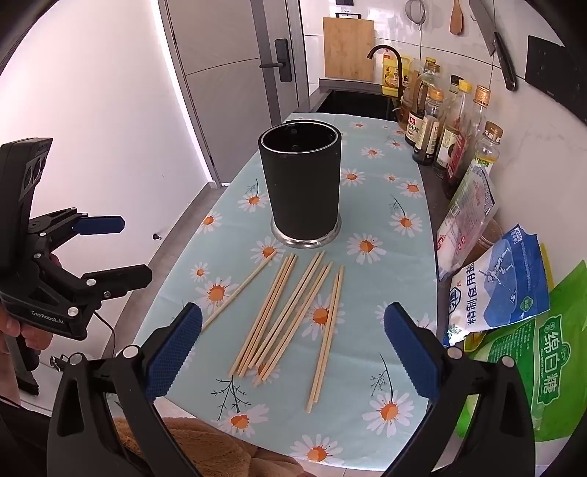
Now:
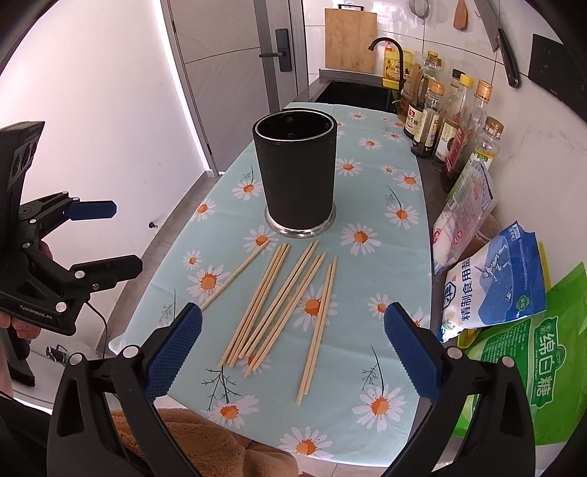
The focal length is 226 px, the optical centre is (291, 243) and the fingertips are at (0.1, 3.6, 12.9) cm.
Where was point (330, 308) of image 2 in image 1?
[338, 317]
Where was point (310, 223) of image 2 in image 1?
[316, 233]
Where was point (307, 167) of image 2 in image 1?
[313, 179]
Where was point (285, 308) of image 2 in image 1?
[294, 318]
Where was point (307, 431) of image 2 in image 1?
[318, 438]
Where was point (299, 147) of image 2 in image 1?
[305, 159]
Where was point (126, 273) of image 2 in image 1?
[137, 282]
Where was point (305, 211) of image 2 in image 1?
[311, 221]
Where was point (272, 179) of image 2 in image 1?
[278, 191]
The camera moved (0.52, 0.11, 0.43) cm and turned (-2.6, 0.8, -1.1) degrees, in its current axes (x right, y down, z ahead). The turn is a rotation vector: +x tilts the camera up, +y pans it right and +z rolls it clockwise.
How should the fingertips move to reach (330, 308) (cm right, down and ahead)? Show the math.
Match in image 1: (338, 317)
Lens distortion: small
Without the rotation = (338, 317) rotated by (2.6, -0.8, 1.1) degrees = (333, 306)
Disparity in x = 333 − 330 = 3 px, too small to triangulate
Depth by eye ≈ 28.0 cm
Right of the camera ≈ 5.1 cm
Down from the camera ≈ 8.4 cm
Offset = (right, down, depth) − fingertips = (5.1, 8.4, 28.0) − (0.1, 3.6, 12.9) = (5.0, 4.8, 15.1) cm
If I closed now, would that point be between the fingertips? no
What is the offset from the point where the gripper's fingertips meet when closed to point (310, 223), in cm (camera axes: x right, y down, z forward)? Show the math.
Match in image 1: (316, 233)
Lens distortion: small
Without the rotation = (316, 233) rotated by (2.6, -0.8, 1.1) degrees = (313, 223)
Disparity in x = 313 − 310 = 3 px, too small to triangulate
Depth by eye ≈ 33.7 cm
Right of the camera = (x − centre x) × depth ÷ focal length = (310 − 291) × 33.7 ÷ 226 = 2.8 cm
Down from the camera = (y − centre y) × depth ÷ focal length = (223 − 243) × 33.7 ÷ 226 = -3.0 cm
Offset = (right, down, depth) − fingertips = (2.8, -3.0, 33.7) − (0.1, 3.6, 12.9) = (2.7, -6.6, 20.8) cm
If I closed now, would that point be between the fingertips? no
